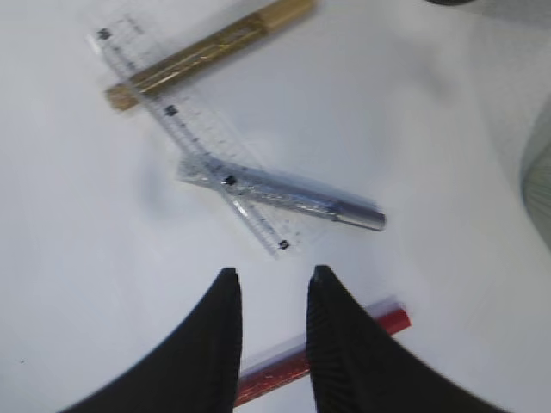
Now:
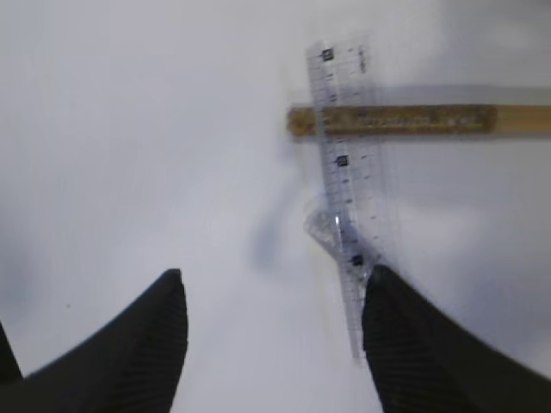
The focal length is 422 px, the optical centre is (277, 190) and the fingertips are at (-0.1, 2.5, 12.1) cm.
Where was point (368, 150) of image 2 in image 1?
[185, 91]
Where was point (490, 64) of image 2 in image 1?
out of view
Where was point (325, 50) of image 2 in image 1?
[101, 30]
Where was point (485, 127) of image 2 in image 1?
[261, 31]
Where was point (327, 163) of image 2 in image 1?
[161, 117]
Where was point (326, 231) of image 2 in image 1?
[194, 173]
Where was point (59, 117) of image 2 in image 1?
out of view
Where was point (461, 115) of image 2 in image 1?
[236, 30]
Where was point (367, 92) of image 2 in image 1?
[155, 47]
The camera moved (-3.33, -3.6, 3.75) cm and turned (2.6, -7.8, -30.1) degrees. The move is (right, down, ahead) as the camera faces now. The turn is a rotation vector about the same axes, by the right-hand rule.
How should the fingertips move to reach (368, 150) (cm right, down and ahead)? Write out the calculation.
In image 1: (185, 91)
Lens distortion: small
Without the rotation = (185, 91) rotated by (-2.6, 7.8, 30.1) degrees = (297, 94)
Shift in x = 297 − 368 = -71 px
Pixels from centre = 297 − 277 = 20 px
Depth = (focal length × move right − pixels from centre × move ahead) ÷ shift = (422 × (-3.33) − 20 × 3.75) ÷ (-71) = (-1405.26 − 75) ÷ (-71) = -1480.26 ÷ (-71) = 20.8 cm
Right of the camera = (x − centre x) × depth ÷ focal length = (368 − 277) × 20.8 ÷ 422 = 4.5 cm
Down from the camera = (y − centre y) × depth ÷ focal length = (150 − 190) × 20.8 ÷ 422 = -2.0 cm
Offset = (right, down, depth) − fingertips = (4.5, -2.0, 20.8) − (-0.1, 2.5, 12.1) = (4.6, -4.5, 8.7) cm
Is that point where the fingertips would close? no
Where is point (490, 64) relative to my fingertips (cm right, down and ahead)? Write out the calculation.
In image 1: out of view, so can't triangulate
Estimated depth ≈ 20.4 cm
Right of the camera = (x − centre x) × depth ÷ focal length = (490 − 277) × 20.4 ÷ 422 = 10.3 cm
Down from the camera = (y − centre y) × depth ÷ focal length = (64 − 190) × 20.4 ÷ 422 = -6.1 cm
Offset = (right, down, depth) − fingertips = (10.3, -6.1, 20.4) − (-0.1, 2.5, 12.1) = (10.4, -8.6, 8.3) cm
Is that point where the fingertips would close? no
